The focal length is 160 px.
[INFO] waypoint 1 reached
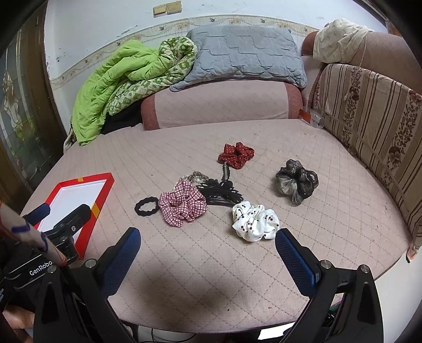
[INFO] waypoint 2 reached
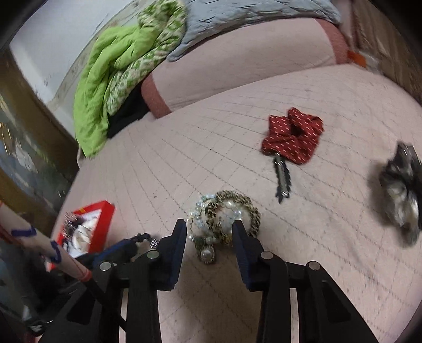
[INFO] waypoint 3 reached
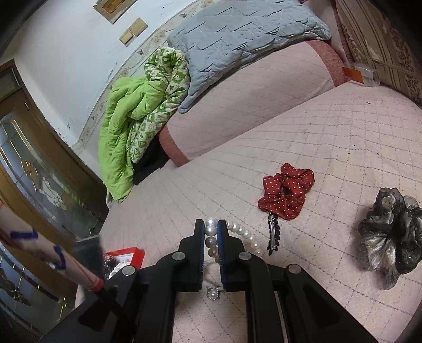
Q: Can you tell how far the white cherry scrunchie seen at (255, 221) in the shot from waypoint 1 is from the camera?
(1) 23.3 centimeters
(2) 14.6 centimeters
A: 1
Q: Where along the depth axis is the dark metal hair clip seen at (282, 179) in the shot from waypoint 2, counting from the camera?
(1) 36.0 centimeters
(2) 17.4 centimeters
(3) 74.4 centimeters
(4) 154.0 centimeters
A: 2
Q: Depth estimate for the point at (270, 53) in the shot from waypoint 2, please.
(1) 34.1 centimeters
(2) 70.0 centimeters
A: 1
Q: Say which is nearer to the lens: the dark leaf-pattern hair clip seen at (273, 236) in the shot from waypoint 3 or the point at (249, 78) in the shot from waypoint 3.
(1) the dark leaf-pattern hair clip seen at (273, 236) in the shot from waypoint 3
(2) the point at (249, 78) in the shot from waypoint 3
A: 1
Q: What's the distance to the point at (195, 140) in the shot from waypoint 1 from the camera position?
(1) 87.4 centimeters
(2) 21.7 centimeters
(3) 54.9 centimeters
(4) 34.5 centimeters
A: 3
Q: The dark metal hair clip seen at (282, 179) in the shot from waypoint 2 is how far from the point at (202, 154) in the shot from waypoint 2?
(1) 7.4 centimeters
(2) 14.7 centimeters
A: 2
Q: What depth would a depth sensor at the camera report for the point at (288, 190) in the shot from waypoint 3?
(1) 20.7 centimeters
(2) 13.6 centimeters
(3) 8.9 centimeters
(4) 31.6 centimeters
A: 1
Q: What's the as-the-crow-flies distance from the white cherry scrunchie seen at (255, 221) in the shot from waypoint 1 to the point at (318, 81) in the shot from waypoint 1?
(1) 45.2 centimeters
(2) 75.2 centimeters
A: 2
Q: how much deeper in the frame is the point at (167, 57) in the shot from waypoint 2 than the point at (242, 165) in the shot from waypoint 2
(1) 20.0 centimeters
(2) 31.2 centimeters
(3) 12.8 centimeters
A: 1
